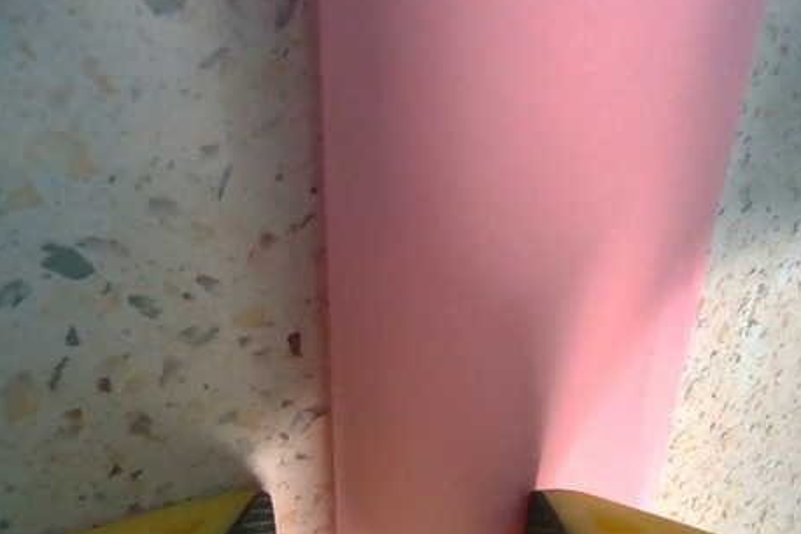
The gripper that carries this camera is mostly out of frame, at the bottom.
fingertips → the sheet located at x=528, y=202 - 48 mm.
